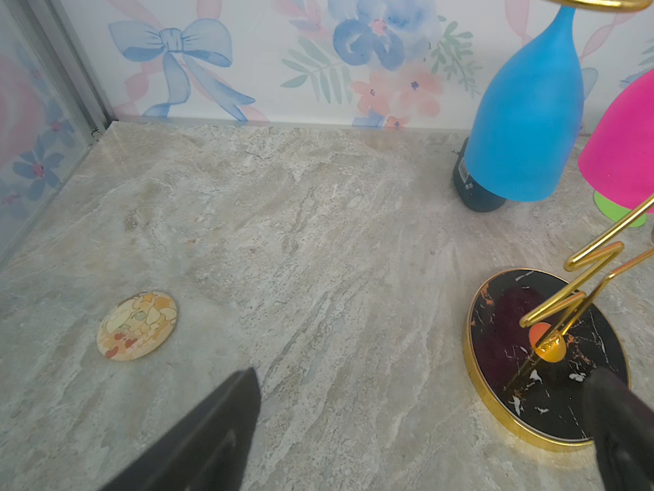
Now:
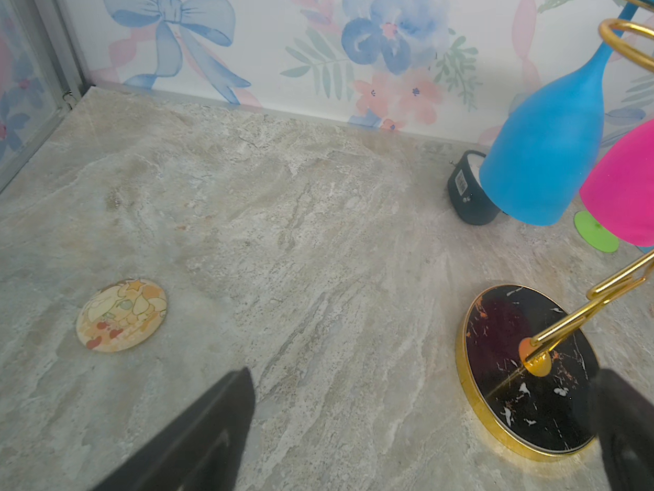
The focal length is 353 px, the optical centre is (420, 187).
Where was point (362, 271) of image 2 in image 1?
[365, 268]
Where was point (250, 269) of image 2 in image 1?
[255, 275]
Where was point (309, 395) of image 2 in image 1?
[312, 393]
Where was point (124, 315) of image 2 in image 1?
[138, 326]
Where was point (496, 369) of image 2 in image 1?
[504, 357]
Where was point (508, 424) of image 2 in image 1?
[517, 414]
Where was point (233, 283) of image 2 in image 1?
[239, 289]
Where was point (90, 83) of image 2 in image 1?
[113, 119]
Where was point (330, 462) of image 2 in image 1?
[333, 457]
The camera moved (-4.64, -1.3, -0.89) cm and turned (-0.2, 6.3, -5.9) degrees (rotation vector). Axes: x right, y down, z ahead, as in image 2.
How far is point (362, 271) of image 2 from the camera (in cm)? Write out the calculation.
Same point in image 1: (365, 268)
Lens distortion: small
With the camera's turn undone = (365, 268) rotated by (0.2, -6.3, 5.9) degrees = (316, 260)
Shift in x = 316 − 362 = -46 px
Pixels from centre = 316 − 420 = -104 px
Depth = (focal length × move right − pixels from centre × move ahead) / shift = (353 × (-4.64) − (-104) × (-0.89)) / (-46) = (-1637.92 − 92.56) / (-46) = -1730.48 / (-46) = 37.6 cm
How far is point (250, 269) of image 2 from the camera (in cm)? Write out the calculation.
Same point in image 1: (255, 275)
Lens distortion: small
With the camera's turn undone = (255, 275) rotated by (0.2, -6.3, 5.9) degrees = (196, 259)
Shift in x = 196 − 250 = -54 px
Pixels from centre = 196 − 420 = -224 px
Depth = (focal length × move right − pixels from centre × move ahead) / shift = (353 × (-4.64) − (-224) × (-0.89)) / (-54) = (-1637.92 − 199.36) / (-54) = -1837.28 / (-54) = 34.0 cm
